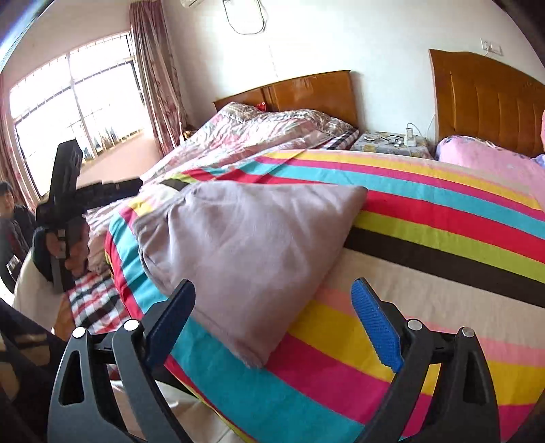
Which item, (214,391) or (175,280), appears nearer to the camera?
(214,391)

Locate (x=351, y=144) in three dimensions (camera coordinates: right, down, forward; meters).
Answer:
(0.497, -0.520, 1.225)

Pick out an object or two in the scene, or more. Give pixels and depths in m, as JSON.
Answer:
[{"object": "pants", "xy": [252, 252], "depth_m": 0.235}]

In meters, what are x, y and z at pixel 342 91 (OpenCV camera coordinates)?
(0.494, -0.969, 1.244)

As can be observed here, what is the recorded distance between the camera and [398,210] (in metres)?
0.287

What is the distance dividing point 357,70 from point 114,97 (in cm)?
246.4

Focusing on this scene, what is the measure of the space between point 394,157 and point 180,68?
2.780m

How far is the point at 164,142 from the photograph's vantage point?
1972 millimetres

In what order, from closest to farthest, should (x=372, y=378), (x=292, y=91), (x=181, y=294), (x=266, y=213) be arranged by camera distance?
1. (x=181, y=294)
2. (x=372, y=378)
3. (x=266, y=213)
4. (x=292, y=91)

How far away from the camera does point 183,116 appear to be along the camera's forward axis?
2.008 metres

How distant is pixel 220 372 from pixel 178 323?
0.434 ft

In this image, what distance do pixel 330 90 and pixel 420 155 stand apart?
32.44 inches

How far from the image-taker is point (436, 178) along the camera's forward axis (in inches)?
12.83

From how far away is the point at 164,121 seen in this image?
1.870 metres

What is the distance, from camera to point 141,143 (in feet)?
6.214

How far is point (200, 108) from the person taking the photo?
2.195 metres

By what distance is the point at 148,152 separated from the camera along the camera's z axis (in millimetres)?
1972

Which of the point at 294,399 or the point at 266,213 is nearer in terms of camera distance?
the point at 294,399
